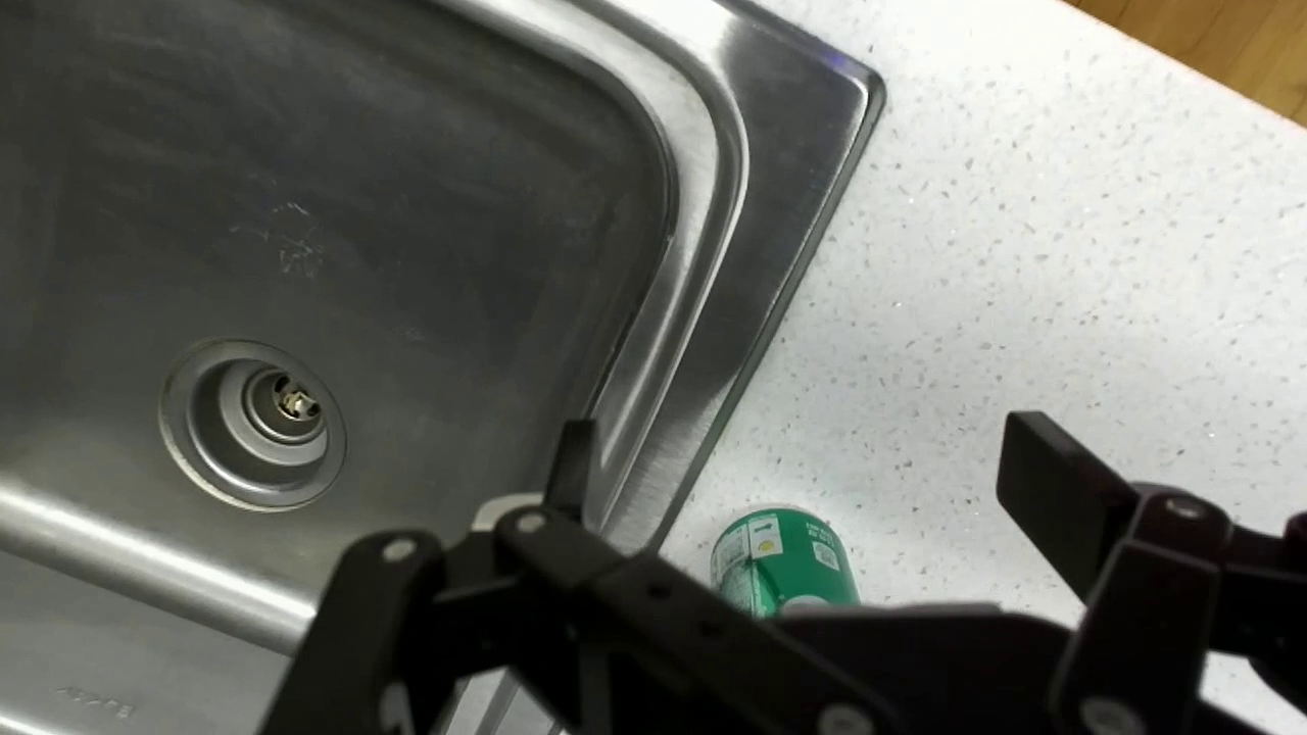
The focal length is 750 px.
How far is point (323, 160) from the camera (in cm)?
38.9
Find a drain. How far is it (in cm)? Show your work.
Pixel: (251, 425)
Edge pixels: (172, 372), (333, 479)
Size in the image = sqrt((333 - 172)^2 + (479 - 372)^2) = 193 px
Real size ≈ 11.1 cm
Distance from the camera = focal length * real size / size in the image = 750 * 11.1 / 193 = 43.1 cm
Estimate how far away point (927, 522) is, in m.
0.323
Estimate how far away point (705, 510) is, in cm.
32.2
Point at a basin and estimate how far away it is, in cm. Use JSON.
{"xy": [405, 228], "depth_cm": 40.0}
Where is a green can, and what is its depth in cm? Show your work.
Pixel: (782, 570)
Edge pixels: (710, 569), (845, 550)
Size in the image = sqrt((845 - 710)^2 + (569 - 550)^2) = 136 px
Real size ≈ 5.6 cm
Distance from the camera = focal length * real size / size in the image = 750 * 5.6 / 136 = 30.9 cm
